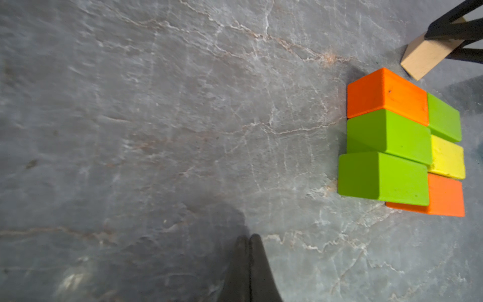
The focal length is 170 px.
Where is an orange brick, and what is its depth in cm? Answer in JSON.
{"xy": [381, 90], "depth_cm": 12.2}
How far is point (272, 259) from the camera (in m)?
0.10
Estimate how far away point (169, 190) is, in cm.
8.8
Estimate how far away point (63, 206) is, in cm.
7.2
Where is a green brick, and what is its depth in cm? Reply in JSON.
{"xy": [381, 131], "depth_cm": 11.8}
